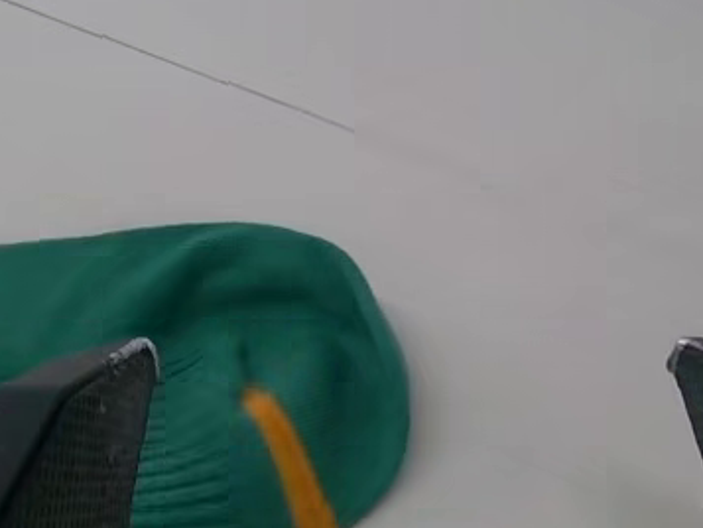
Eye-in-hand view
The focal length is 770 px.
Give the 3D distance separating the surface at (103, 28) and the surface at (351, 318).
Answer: Roughly 0.180m.
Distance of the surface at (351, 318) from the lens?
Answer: Roughly 0.187m.
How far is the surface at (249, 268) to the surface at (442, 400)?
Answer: Roughly 0.058m.
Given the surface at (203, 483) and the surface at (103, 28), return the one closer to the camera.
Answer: The surface at (203, 483).
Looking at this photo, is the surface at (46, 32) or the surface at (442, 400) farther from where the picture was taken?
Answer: The surface at (46, 32).
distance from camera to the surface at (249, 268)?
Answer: Roughly 0.194m.
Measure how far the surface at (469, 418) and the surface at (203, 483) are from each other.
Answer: Roughly 0.059m.
